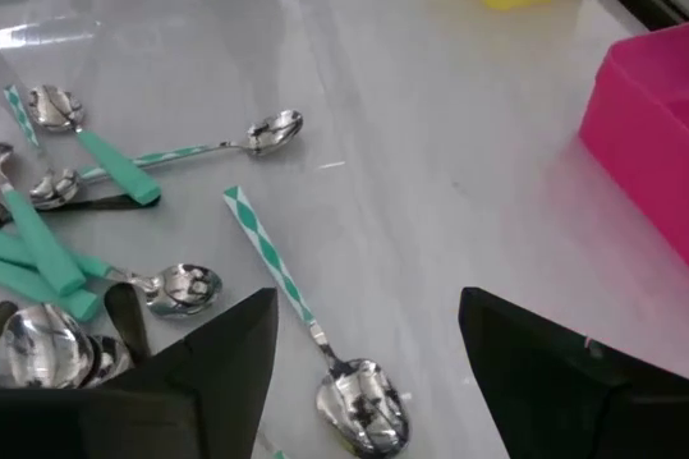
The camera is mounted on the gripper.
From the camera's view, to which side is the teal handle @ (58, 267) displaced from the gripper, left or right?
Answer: Left
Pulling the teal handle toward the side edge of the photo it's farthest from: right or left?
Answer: Right
